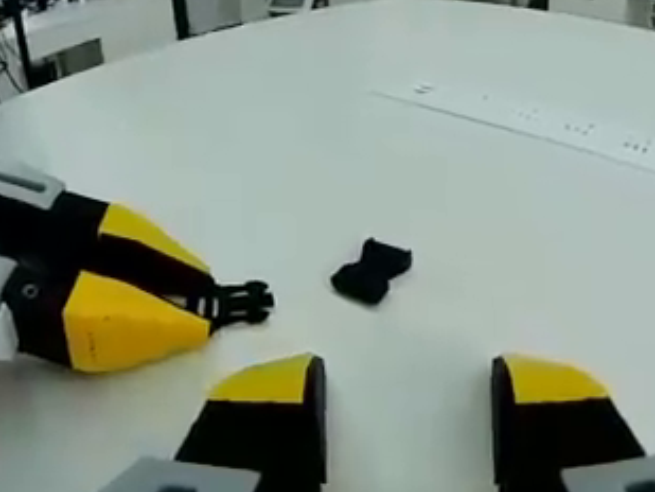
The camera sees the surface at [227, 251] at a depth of 20.6 cm.
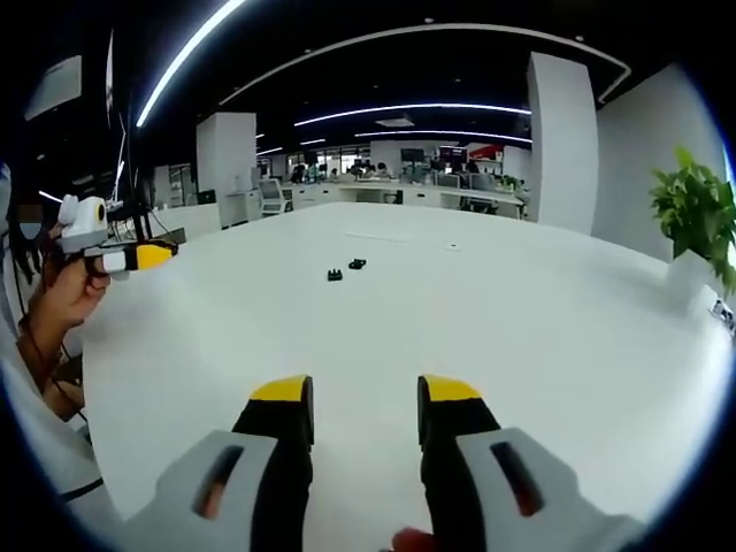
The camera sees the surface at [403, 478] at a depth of 10.0 cm.
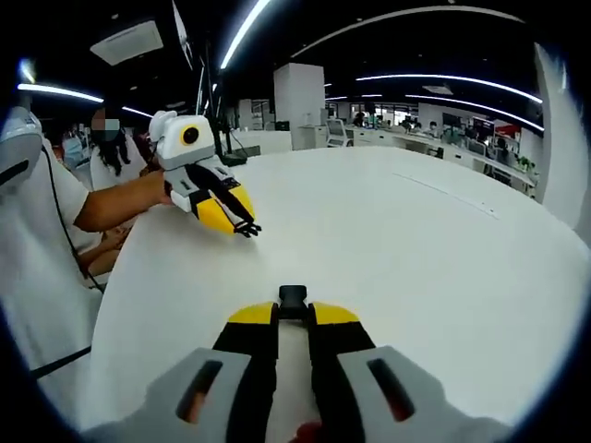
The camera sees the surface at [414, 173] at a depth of 47.0 cm.
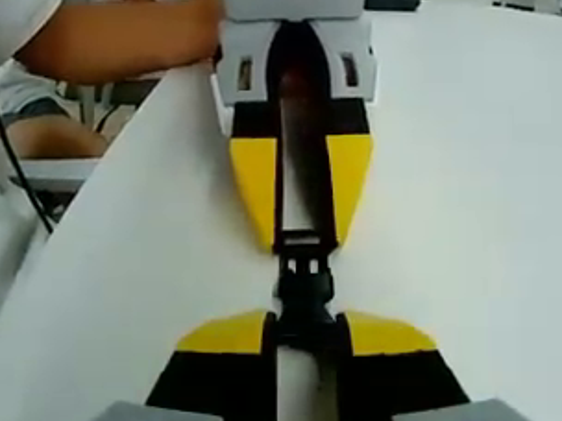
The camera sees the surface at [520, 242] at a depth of 16.4 cm.
